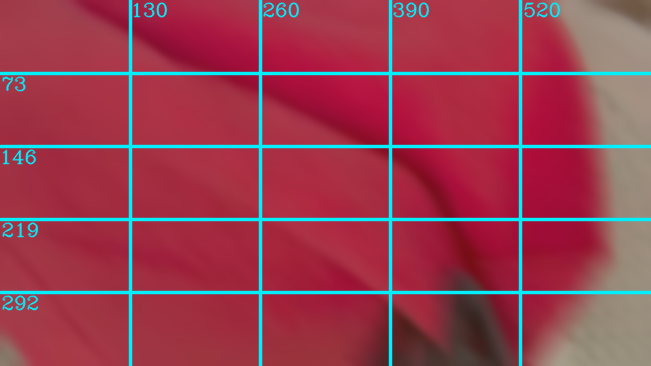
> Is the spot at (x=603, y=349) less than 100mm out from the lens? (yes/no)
No
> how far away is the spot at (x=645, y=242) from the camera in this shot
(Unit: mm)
It's roughly 205mm from the lens.
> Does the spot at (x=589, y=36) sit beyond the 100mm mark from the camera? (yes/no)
Yes
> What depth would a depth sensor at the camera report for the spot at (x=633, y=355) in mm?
Maybe 206mm.
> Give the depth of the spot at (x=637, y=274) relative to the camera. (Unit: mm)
208mm.
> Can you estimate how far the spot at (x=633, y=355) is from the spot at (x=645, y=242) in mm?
About 52mm.
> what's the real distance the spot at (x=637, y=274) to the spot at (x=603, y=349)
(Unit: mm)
Roughly 44mm in a straight line.
